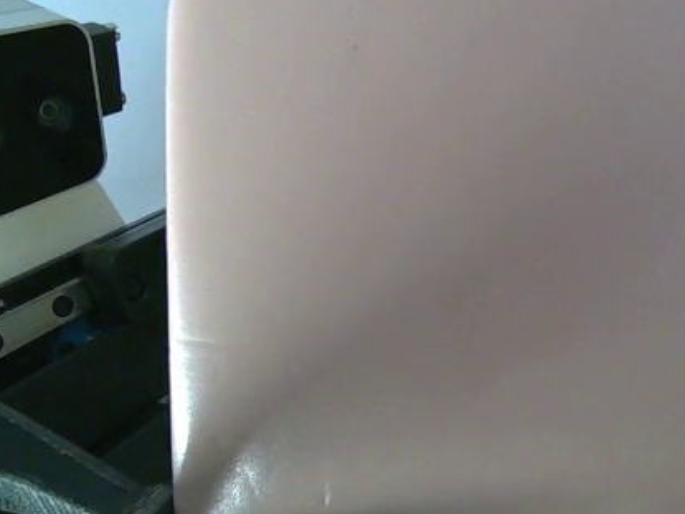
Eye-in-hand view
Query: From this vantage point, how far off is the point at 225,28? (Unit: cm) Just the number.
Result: 6.8
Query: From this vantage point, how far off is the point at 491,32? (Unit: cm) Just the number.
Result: 6.4
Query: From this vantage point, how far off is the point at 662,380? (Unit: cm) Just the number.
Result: 7.0
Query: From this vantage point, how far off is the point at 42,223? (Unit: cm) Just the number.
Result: 17.9
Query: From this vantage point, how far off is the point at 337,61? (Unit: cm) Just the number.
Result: 6.7
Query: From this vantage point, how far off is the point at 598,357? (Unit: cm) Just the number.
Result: 7.0
